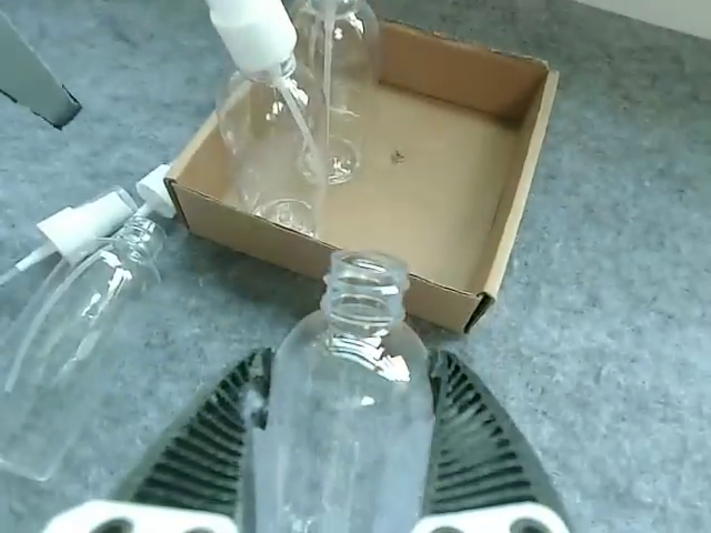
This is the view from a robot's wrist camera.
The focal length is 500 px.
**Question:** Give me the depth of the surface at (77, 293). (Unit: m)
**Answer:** Its depth is about 0.232 metres.

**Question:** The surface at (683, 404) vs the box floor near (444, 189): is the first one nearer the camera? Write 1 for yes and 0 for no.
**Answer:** 1

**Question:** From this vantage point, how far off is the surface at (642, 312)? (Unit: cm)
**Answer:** 24.9 centimetres from the camera.

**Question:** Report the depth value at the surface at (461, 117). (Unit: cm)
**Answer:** Around 30.8 centimetres.

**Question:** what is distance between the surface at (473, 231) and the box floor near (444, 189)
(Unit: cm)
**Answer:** roughly 3.1 centimetres

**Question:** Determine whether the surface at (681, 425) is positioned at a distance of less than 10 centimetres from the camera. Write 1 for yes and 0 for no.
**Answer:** 0

